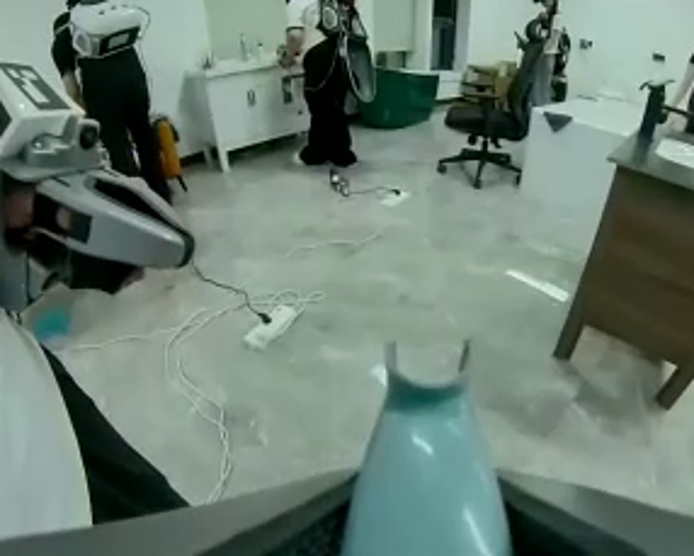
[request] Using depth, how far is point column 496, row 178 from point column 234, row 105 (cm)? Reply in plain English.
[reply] Measured point to point, point column 496, row 178 and point column 234, row 105 are 208 cm apart.
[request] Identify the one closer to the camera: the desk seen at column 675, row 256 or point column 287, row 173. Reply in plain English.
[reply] Of the desk seen at column 675, row 256 and point column 287, row 173, nearest the camera position is the desk seen at column 675, row 256.
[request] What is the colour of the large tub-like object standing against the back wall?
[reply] The tub-like object is dark green.
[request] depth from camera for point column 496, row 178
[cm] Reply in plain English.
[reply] The z-distance from the camera to point column 496, row 178 is 245 cm.
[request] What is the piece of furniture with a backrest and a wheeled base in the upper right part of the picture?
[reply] It is an office chair.
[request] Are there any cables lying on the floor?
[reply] Yes, there are cables lying on the floor.
